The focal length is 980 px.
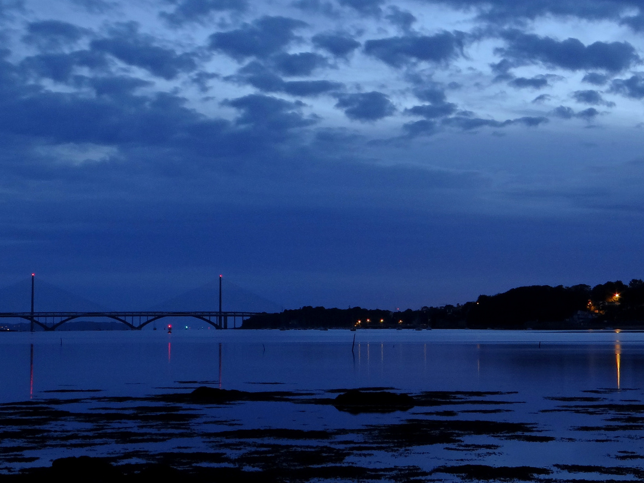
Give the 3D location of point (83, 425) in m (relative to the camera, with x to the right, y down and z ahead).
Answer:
(-7.49, 5.79, 31.07)

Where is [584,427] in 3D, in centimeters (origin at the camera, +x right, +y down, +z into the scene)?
(798, 567, 2944)

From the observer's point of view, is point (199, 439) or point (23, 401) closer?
point (199, 439)

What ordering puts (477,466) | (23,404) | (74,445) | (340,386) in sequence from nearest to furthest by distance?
(477,466) → (74,445) → (23,404) → (340,386)

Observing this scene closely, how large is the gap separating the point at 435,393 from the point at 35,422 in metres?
20.1

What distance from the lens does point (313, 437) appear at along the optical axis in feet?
90.8

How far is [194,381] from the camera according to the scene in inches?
2305

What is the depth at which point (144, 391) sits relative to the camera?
48.5 m

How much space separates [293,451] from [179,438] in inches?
177

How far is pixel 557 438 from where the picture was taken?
26952 millimetres

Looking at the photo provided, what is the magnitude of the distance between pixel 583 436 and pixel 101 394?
2604cm

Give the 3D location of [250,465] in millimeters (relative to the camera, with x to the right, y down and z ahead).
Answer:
(-1626, 5117, 22464)

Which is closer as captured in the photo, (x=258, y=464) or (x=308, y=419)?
(x=258, y=464)

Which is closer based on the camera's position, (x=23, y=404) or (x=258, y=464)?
(x=258, y=464)

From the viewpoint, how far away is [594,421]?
31.1 m

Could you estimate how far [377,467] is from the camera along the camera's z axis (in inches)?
862

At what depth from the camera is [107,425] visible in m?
31.0

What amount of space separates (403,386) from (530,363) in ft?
90.0

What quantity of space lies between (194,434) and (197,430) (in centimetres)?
115

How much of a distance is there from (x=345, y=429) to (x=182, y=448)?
20.0ft

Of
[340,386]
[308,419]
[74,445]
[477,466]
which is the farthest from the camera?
[340,386]

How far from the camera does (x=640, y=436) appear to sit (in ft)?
88.8

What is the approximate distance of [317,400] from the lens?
4133 centimetres
